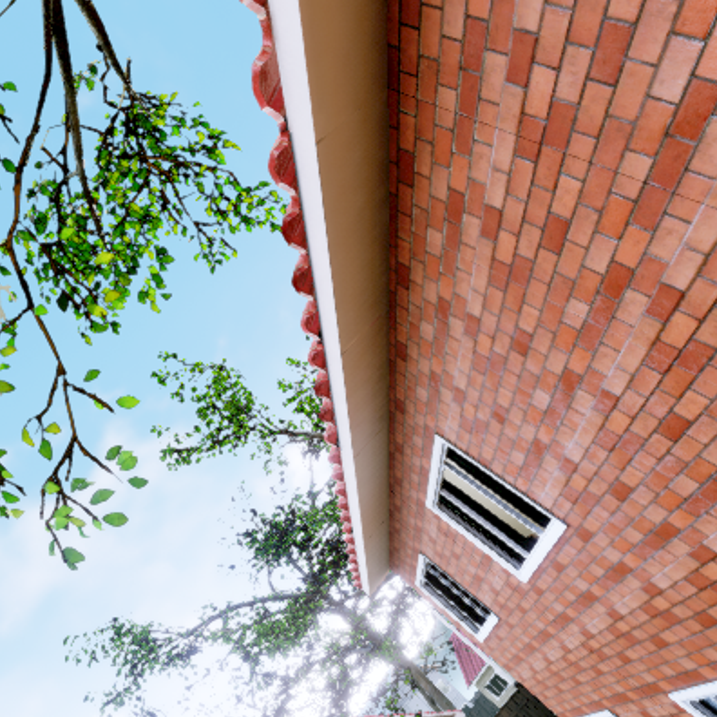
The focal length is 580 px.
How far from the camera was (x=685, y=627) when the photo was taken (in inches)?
208

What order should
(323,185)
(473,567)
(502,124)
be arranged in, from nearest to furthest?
(502,124) < (323,185) < (473,567)

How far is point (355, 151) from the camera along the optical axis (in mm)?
3384

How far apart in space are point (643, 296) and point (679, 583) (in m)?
2.84

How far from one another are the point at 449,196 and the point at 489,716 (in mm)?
61108

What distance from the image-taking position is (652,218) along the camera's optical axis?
9.33 feet

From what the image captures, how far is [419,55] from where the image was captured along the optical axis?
3.03 meters

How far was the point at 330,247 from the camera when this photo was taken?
146 inches

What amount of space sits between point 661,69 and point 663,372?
1693 millimetres

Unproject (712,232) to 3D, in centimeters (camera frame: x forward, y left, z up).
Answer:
(271, -152, 56)

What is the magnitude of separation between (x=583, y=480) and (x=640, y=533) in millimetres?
551

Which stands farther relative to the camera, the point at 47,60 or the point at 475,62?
the point at 47,60

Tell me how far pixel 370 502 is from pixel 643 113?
615cm

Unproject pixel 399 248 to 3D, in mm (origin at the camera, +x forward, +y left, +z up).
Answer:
(4289, -274, 815)

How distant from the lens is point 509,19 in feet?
8.54

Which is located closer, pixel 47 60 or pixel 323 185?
pixel 323 185

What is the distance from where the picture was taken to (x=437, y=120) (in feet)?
10.6

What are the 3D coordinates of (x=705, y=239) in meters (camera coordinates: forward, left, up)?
(2.76, -1.52, 0.54)

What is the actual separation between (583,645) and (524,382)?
442 cm

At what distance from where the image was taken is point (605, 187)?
289 centimetres

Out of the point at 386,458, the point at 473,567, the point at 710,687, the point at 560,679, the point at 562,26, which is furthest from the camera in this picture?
the point at 560,679

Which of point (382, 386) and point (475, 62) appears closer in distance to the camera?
point (475, 62)

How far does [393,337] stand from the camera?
525 centimetres
